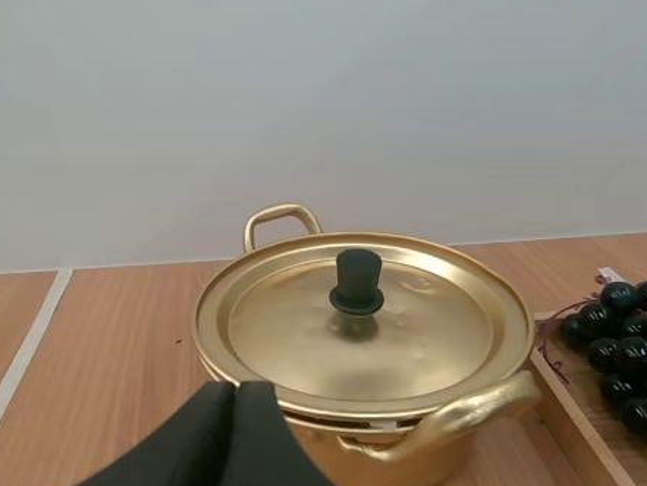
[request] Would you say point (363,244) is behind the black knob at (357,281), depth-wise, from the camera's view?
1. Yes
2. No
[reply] 1
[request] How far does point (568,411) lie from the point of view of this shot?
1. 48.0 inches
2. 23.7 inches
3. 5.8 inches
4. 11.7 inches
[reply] 4
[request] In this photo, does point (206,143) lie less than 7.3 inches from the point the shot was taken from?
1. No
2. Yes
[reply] 1
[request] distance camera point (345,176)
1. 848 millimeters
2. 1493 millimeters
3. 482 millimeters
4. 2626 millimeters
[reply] 3
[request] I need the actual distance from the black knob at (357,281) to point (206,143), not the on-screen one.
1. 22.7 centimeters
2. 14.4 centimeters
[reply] 1
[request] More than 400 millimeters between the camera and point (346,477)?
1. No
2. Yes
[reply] 1
